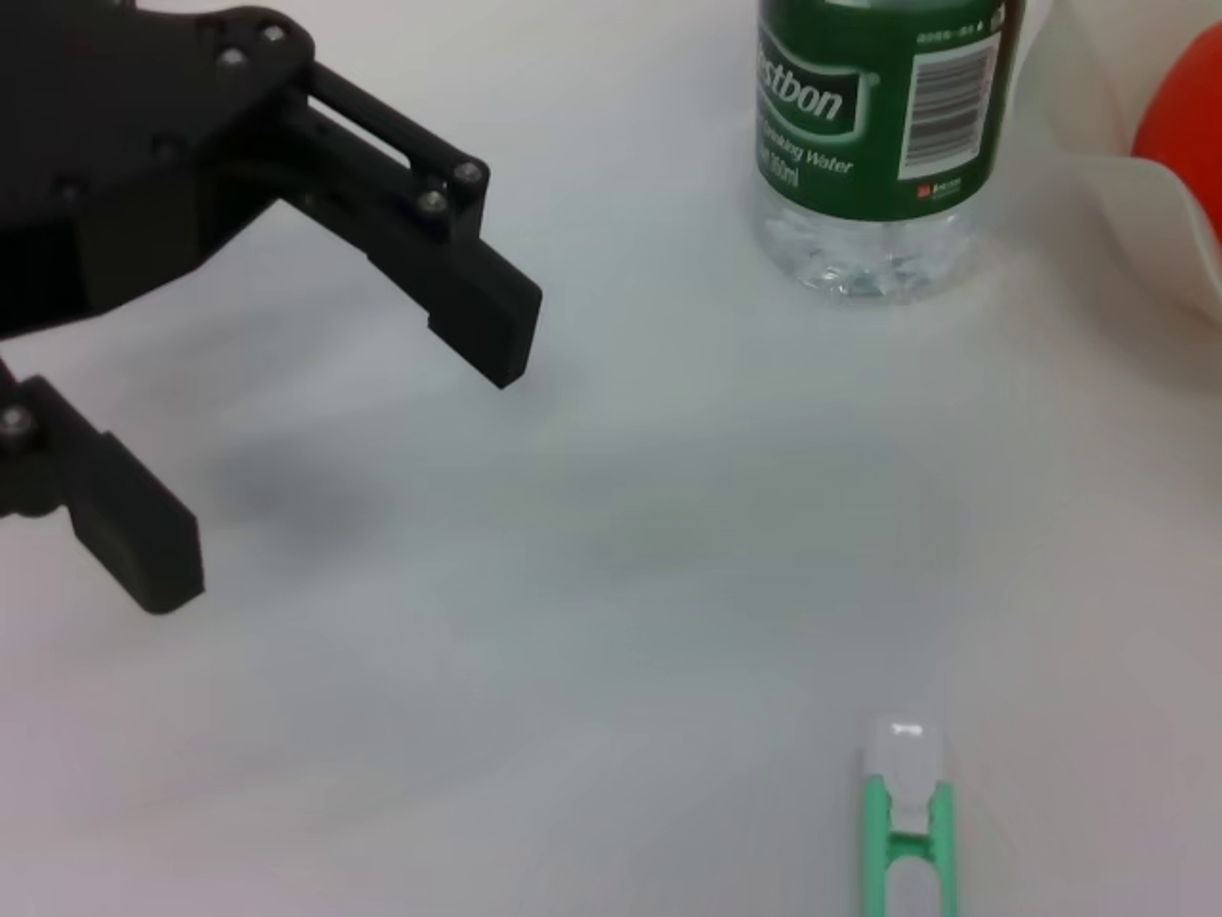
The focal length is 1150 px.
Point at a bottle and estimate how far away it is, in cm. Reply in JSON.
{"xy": [884, 94], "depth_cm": 25.0}
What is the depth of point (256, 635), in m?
0.245
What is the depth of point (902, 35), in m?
0.239
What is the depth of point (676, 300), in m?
0.304
